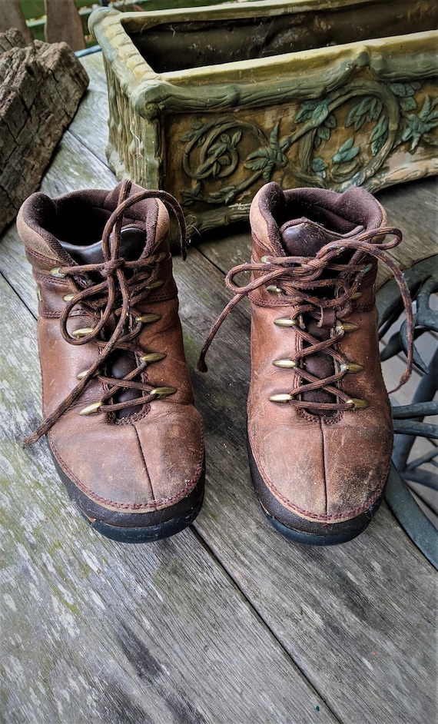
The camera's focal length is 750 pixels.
The pair of hiking boots has a width of 27 centimeters.
The brown leather boot near (115, 360) has a width of 10 centimeters.
